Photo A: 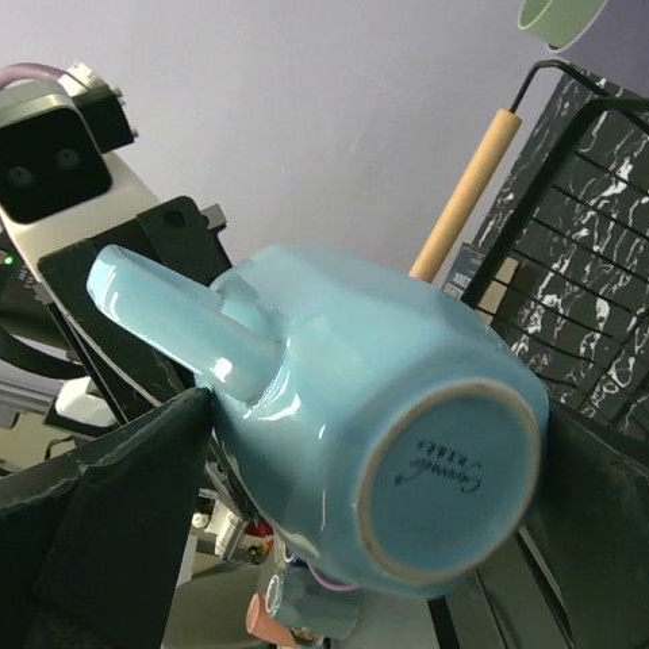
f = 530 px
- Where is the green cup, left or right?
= right
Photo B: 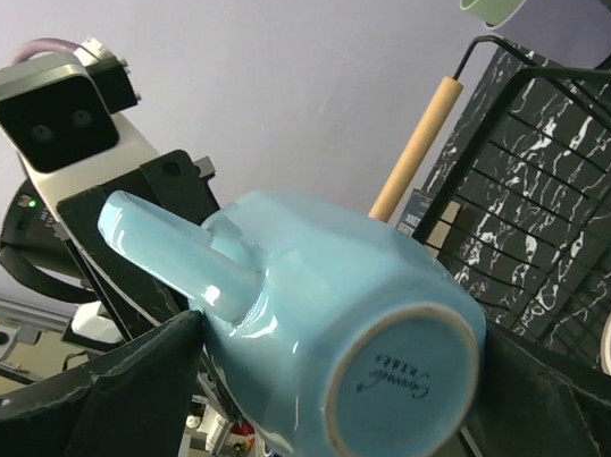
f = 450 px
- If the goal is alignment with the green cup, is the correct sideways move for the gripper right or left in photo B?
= right
